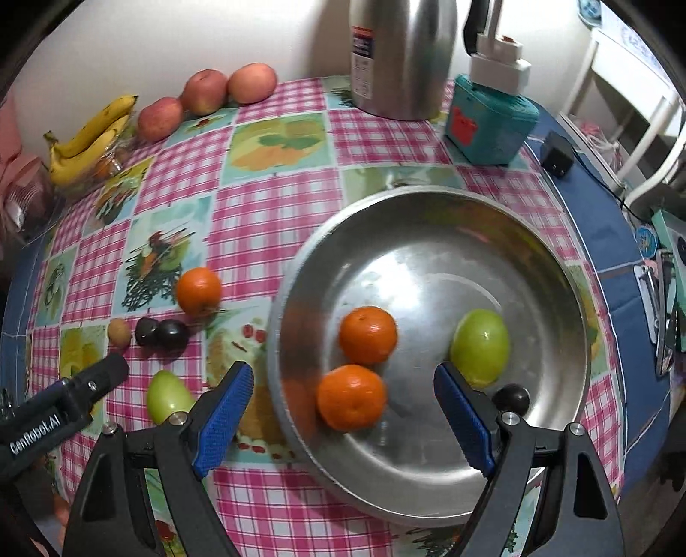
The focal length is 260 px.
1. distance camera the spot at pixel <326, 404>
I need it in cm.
Close to 13.8 cm.
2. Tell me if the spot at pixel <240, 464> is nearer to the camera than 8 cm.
no
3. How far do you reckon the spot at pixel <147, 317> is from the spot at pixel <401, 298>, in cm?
I get 20.5 cm.
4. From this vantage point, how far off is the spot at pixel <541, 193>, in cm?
I'd estimate 22.6 cm.
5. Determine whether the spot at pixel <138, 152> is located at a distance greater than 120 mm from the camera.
yes
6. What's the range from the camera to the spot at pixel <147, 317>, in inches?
Approximately 6.8 in.
